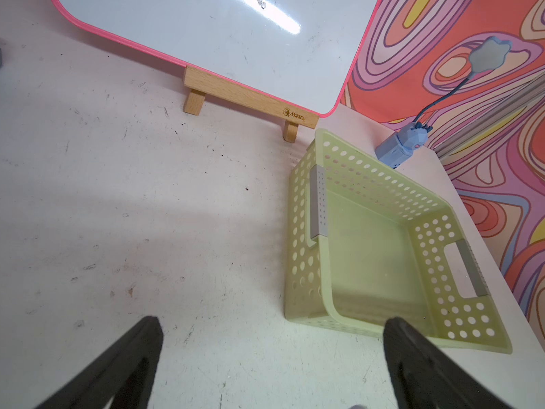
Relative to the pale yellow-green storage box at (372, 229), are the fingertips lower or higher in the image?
Lower
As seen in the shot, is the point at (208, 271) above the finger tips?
Yes
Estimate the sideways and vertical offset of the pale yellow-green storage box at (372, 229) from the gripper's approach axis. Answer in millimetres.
Right 165 millimetres, down 124 millimetres
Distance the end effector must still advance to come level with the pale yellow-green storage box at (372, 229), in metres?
0.26 metres
